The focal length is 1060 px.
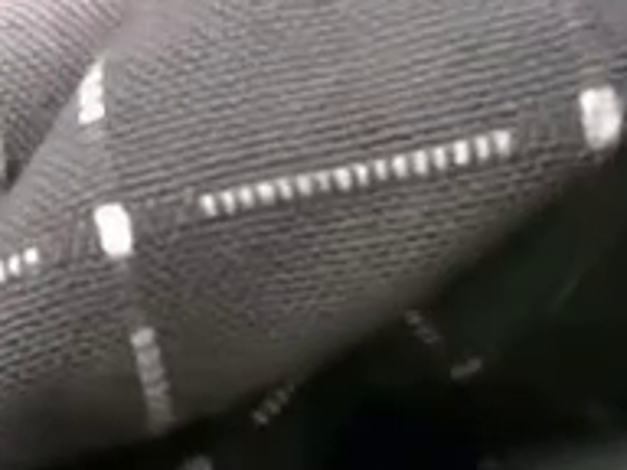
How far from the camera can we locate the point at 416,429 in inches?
3.90

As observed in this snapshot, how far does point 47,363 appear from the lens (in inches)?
2.70

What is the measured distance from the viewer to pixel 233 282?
71mm

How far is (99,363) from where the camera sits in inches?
2.74
